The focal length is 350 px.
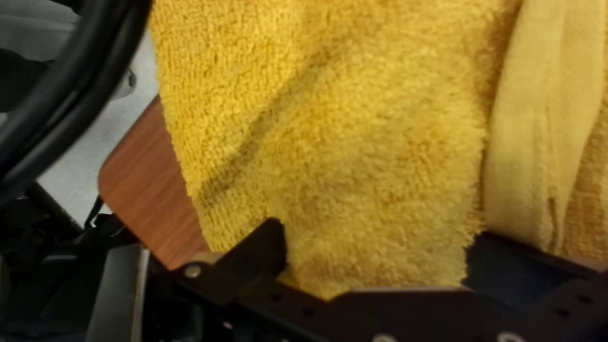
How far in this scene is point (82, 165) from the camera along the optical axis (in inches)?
39.79

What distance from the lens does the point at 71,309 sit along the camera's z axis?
63.6 cm

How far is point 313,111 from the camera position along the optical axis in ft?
0.385

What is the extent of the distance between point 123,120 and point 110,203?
91.3 cm

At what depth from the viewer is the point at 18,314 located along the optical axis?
2.076 ft

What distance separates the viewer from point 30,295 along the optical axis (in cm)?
66.5

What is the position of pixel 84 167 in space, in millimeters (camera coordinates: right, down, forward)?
(-638, -15, 1010)

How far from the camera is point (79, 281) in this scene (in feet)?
2.255

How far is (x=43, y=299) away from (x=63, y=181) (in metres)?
0.482

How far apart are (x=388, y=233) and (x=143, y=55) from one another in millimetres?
986

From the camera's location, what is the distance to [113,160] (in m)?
0.161

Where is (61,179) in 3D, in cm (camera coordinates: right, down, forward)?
(-71.9, 2.1, 102.9)

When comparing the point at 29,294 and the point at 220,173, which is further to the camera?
the point at 29,294

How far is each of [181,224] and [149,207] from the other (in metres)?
0.017

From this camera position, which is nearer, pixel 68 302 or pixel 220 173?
pixel 220 173

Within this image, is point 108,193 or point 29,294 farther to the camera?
point 29,294

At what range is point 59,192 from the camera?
103.6 centimetres

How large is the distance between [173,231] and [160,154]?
0.119 feet

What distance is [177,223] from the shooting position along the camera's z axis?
161mm

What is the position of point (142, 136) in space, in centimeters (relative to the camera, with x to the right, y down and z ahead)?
(-7.2, -1.6, 15.6)

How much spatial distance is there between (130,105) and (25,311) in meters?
0.542
